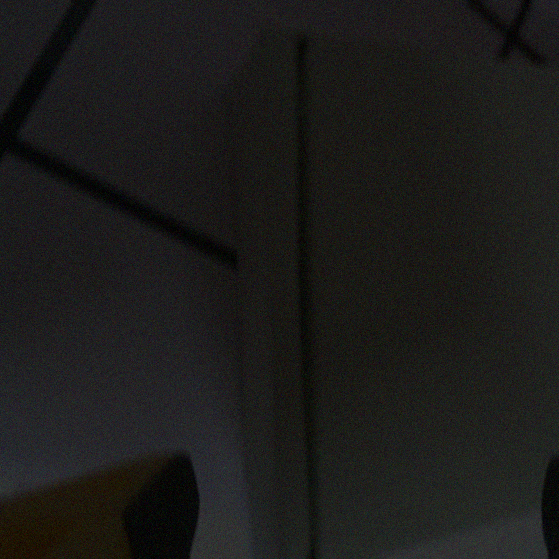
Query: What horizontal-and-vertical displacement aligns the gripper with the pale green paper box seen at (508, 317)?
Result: Needs 0.032 meters to the right and 0.007 meters up to point at the pale green paper box seen at (508, 317).
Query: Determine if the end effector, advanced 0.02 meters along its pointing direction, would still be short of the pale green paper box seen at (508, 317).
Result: yes
